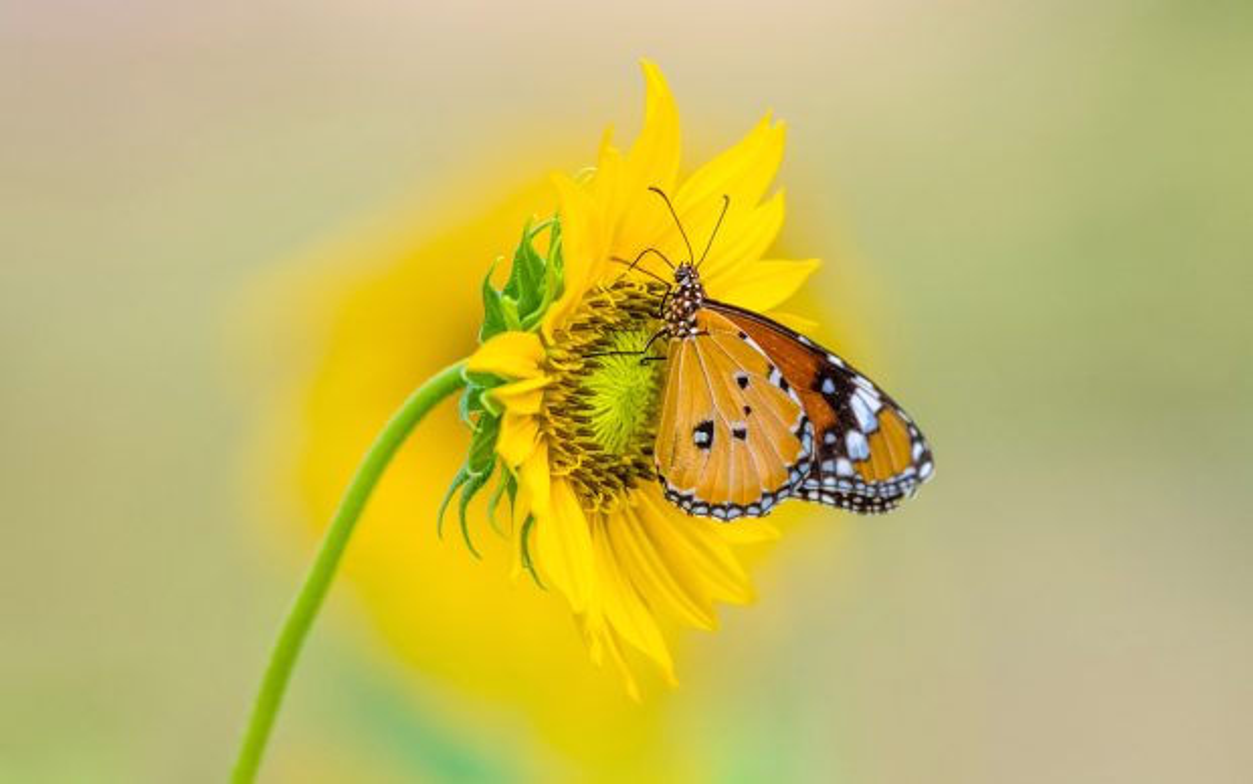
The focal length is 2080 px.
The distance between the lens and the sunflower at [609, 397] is 0.295 m.
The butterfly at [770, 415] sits 0.292 m from the camera.
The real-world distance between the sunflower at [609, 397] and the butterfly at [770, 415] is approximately 0.023 m.
